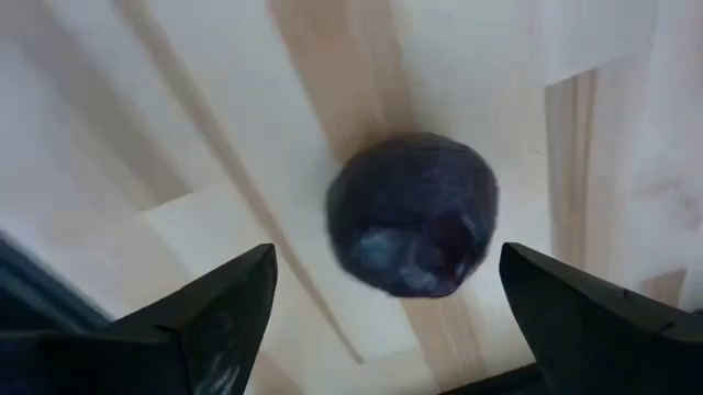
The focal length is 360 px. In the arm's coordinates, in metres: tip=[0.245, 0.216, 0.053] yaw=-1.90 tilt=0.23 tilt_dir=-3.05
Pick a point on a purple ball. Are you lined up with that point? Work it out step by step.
Purple ball: at (412, 214)
Spot straight below the gripper: (387, 254)
Offset right in the image ≈ 0.008 m
Offset up in the image ≈ 0.011 m
Image right, in the arm's axes = (cos(yaw), sin(yaw)) = (cos(-1.90), sin(-1.90)) = (-0.323, -0.946)
Image up, in the arm's axes = (-sin(yaw), cos(yaw)) = (0.946, -0.323)
Move = offset right * image right + offset up * image up = 0.008 * (-0.323, -0.946) + 0.011 * (0.946, -0.323) = (0.008, -0.011) m
New position = tip + move = (0.245, 0.216) + (0.008, -0.011) = (0.253, 0.205) m
Distance to move = sqrt(0.008^2 + (-0.011)^2) = 0.014 m
Lined up (within 0.02 m)? 0.014 < 0.02, so yes
